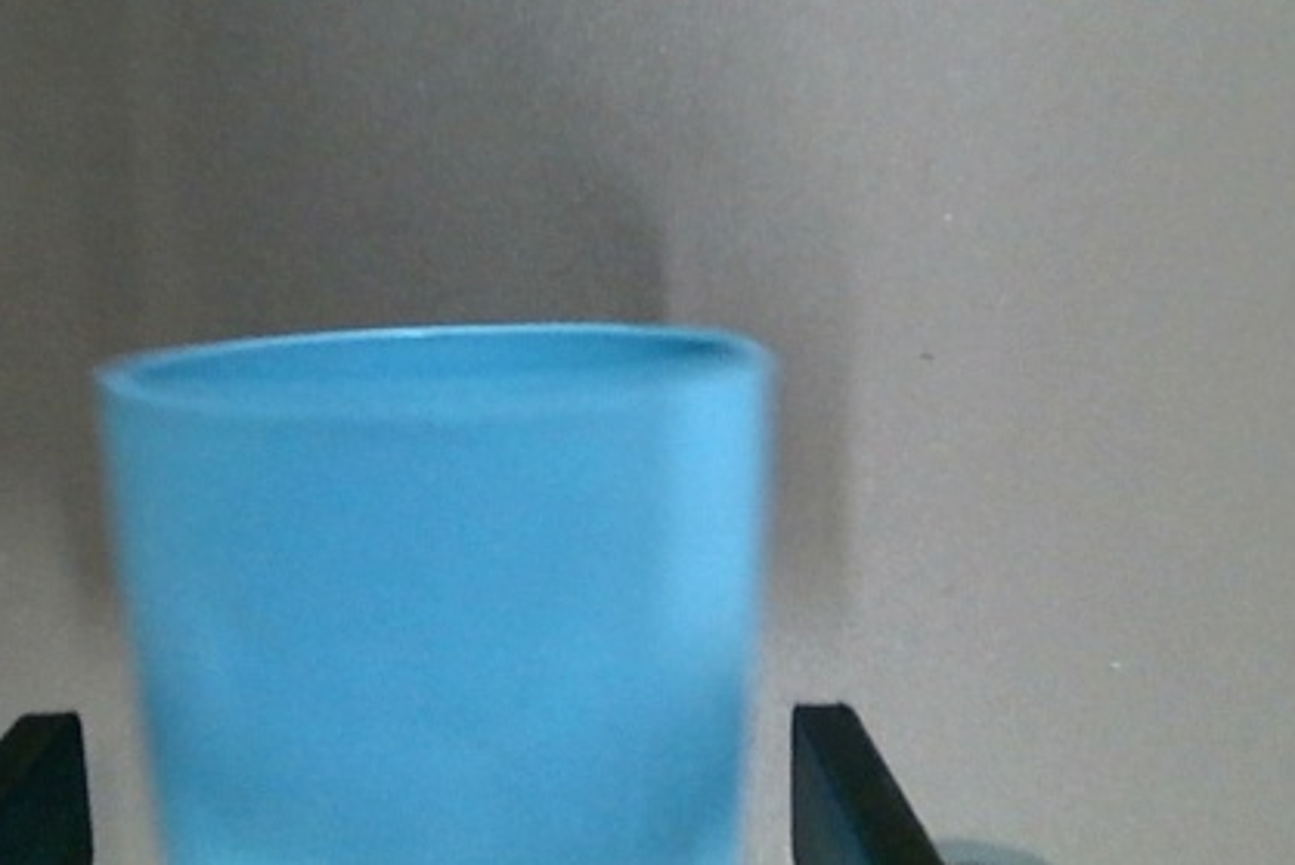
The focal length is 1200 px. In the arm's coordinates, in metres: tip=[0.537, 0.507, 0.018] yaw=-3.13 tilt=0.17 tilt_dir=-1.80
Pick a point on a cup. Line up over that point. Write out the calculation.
Cup: at (438, 646)
Going straight down, the gripper lands at: (442, 745)
Offset right in the picture ~ 0.000 m
Offset up in the picture ~ 0.019 m
Picture right, in the arm's axes = (cos(yaw), sin(yaw)) = (cos(-3.13), sin(-3.13)) = (-1.000, -0.012)
Picture up, in the arm's axes = (-sin(yaw), cos(yaw)) = (0.012, -1.000)
Move = offset right * picture right + offset up * picture up = 0.000 * (-1.000, -0.012) + 0.019 * (0.012, -1.000) = (0.000, -0.019) m
Goal = tip + move = (0.537, 0.507) + (0.000, -0.019) = (0.537, 0.488) m
Distance to move = sqrt(0.000**2 + (-0.019)**2) = 0.019 m
Lined up before the move (within 0.02 m)? 0.019 < 0.02, so yes
